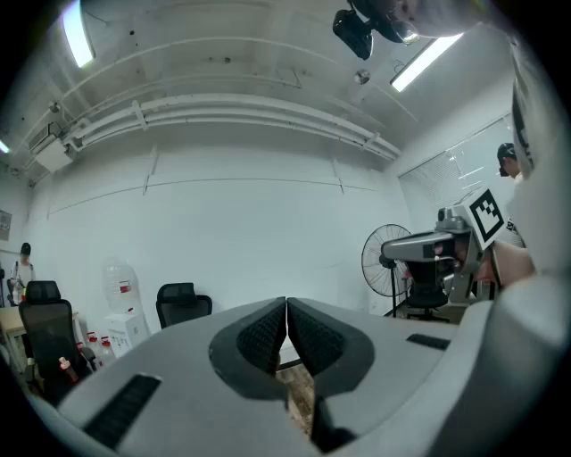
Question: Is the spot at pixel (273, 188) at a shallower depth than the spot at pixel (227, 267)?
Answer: No

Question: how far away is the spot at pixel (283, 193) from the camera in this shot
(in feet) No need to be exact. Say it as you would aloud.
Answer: Five feet

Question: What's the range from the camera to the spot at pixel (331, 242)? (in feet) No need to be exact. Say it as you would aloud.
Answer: Five feet

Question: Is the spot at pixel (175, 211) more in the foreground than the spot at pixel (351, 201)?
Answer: Yes

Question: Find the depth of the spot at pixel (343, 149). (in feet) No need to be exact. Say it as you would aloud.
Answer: Seven feet

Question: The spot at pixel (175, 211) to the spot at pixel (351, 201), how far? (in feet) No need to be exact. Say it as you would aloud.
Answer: Seven feet

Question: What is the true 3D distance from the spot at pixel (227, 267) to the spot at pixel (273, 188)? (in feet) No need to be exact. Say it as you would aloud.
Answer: Three feet

